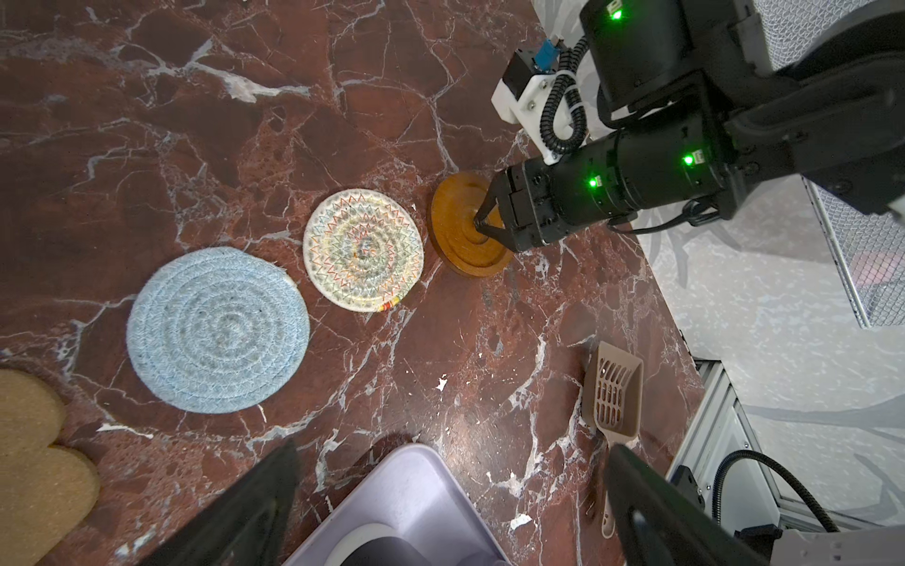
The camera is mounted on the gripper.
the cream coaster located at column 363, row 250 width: 0.104 m.
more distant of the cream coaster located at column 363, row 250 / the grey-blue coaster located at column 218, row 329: The cream coaster.
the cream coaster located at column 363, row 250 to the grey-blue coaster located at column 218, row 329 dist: 0.119 m.
